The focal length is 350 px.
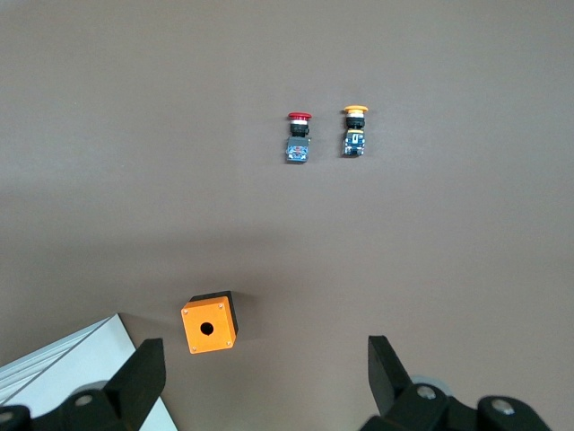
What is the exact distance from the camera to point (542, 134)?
57.6 centimetres

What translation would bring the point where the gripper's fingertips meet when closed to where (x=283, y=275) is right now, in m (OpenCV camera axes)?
(0.002, 0.043, 0.450)

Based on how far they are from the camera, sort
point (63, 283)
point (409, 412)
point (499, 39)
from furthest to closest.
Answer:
point (63, 283) > point (499, 39) > point (409, 412)

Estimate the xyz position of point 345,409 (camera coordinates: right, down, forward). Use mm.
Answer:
(106, 360, 643)

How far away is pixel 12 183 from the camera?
0.605 meters

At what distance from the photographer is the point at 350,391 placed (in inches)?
25.13

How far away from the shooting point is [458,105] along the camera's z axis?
1.882 feet

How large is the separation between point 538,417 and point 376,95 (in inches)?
21.71

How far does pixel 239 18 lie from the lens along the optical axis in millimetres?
564

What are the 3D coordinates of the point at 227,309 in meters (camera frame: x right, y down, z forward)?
(-0.102, 0.152, 0.573)

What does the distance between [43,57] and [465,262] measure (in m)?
0.802

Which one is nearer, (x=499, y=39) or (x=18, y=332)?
(x=499, y=39)

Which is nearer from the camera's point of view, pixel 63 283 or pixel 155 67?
pixel 155 67

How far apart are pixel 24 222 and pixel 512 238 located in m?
0.860

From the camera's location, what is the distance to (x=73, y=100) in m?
0.586

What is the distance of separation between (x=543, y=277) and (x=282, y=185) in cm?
48.5

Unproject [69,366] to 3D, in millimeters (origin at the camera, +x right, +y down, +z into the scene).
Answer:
(-300, 205, 470)

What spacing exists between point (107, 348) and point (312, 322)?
1.129 ft

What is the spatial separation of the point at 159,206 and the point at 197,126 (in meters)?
0.155

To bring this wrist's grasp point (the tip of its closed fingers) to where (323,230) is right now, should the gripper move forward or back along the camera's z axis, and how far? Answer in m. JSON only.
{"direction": "forward", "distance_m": 0.440}

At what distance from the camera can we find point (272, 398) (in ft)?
2.109

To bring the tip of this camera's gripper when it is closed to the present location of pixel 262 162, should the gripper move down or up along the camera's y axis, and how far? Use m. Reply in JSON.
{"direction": "up", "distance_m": 0.152}

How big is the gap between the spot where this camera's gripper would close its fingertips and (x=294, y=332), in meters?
0.487

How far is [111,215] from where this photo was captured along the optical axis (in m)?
0.608

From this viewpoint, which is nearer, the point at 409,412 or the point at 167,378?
the point at 409,412

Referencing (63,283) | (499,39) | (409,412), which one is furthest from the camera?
(63,283)

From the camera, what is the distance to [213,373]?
2.095ft
